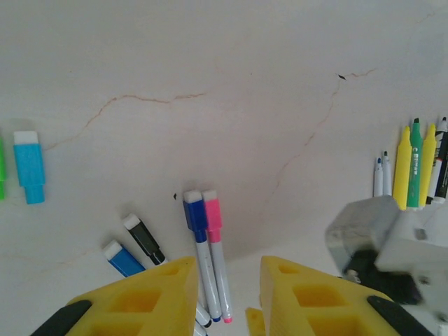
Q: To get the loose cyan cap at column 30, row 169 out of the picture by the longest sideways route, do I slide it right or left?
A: right
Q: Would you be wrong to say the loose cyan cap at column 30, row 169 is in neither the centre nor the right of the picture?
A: no
